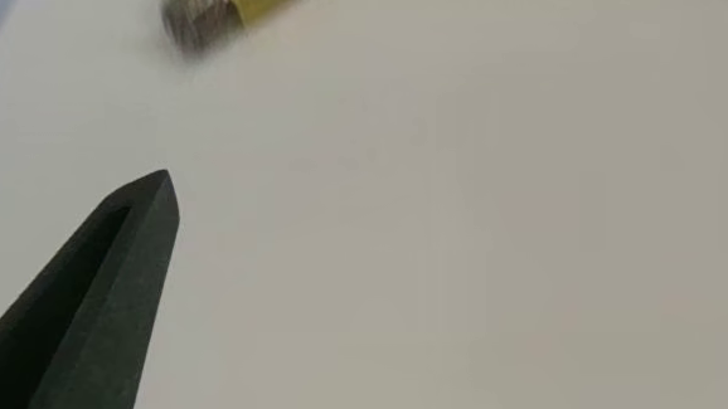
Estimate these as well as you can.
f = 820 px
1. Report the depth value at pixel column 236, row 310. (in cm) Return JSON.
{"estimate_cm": 36.6}
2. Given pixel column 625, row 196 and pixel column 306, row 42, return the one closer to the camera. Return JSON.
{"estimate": "pixel column 625, row 196"}
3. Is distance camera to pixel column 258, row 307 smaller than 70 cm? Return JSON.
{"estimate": true}
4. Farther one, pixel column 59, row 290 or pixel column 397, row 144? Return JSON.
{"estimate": "pixel column 397, row 144"}
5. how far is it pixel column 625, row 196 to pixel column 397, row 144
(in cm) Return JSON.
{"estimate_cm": 11.5}
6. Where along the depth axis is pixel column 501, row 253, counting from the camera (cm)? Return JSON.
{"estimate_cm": 35.9}
